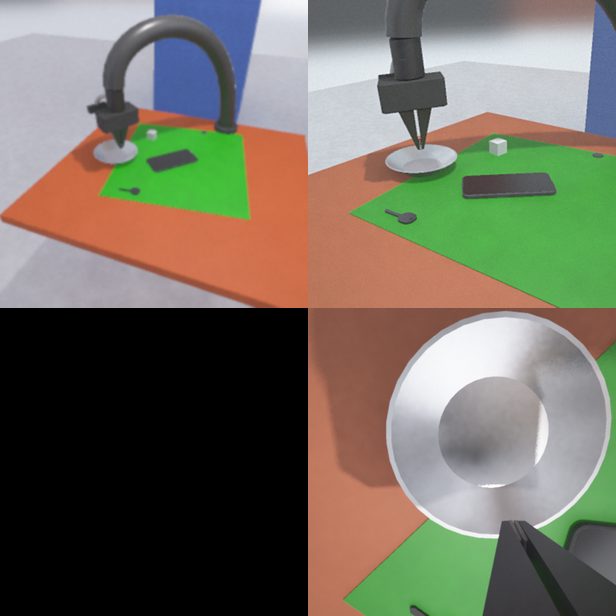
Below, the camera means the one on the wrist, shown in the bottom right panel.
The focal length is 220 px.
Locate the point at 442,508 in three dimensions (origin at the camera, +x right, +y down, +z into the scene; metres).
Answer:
(-0.013, 0.032, 0.154)

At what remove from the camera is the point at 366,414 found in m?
0.152

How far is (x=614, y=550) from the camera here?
18.7cm

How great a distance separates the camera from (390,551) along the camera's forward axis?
18.2cm

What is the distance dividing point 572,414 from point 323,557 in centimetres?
22.0

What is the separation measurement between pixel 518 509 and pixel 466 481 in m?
0.042

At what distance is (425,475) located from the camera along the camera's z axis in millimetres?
151

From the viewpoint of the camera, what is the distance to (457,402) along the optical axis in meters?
0.150

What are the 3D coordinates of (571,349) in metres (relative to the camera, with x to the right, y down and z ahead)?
(0.063, -0.065, 0.131)

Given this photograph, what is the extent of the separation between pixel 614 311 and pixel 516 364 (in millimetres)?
74

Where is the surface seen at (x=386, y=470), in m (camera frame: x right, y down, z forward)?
(-0.057, 0.006, 0.164)

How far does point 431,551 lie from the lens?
0.601 feet

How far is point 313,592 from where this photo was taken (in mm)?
186

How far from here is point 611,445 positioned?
0.563 ft

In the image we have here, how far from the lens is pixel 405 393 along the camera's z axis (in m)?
0.130
